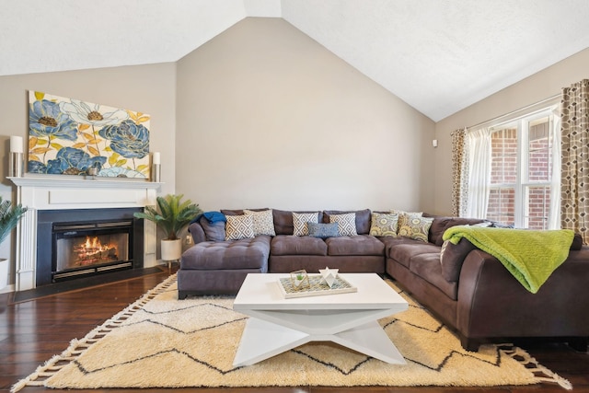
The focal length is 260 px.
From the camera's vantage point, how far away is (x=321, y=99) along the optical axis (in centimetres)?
431

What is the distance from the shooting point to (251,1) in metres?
3.81

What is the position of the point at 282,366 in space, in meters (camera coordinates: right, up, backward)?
(-0.07, -1.02, -1.56)

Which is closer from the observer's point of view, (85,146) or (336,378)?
(336,378)

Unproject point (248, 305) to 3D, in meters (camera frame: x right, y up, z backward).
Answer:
(-0.27, -0.64, -1.54)

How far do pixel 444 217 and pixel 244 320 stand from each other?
2828mm

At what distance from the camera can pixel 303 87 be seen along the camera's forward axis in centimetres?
428

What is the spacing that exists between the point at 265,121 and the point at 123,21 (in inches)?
82.9

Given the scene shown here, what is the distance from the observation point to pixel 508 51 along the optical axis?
263 cm

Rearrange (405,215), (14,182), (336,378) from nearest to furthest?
(336,378)
(14,182)
(405,215)

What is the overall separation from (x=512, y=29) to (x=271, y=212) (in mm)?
3307

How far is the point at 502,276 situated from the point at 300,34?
13.8 feet

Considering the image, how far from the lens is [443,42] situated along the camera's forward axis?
2.94 m

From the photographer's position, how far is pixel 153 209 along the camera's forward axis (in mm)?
3816

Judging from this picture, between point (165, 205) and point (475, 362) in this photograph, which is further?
point (165, 205)

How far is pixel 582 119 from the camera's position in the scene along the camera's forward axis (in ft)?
7.11

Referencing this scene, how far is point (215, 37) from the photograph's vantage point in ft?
13.6

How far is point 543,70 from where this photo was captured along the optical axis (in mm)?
2611

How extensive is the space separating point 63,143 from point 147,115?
3.48 ft

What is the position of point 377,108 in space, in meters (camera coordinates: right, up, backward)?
(1.39, 1.48, -4.37)

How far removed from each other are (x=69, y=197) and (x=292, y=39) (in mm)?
3841

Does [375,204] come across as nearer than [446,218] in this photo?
No

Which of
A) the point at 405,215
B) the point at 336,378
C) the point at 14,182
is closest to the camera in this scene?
the point at 336,378
